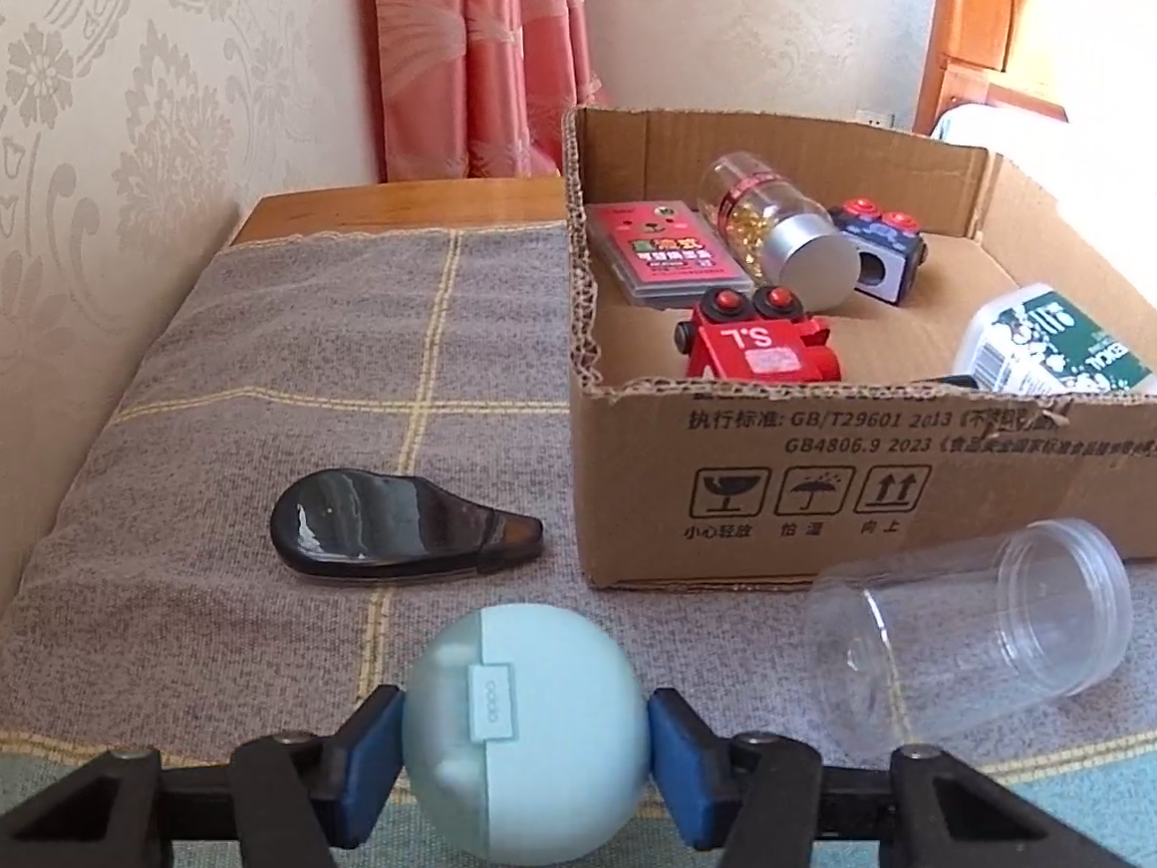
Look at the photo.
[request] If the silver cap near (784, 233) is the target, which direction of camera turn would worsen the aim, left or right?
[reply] left
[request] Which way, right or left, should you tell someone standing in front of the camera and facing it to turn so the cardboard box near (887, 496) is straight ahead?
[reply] left
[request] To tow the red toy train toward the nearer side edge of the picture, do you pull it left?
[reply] no
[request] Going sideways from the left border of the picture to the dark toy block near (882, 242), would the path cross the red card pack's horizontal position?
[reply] yes
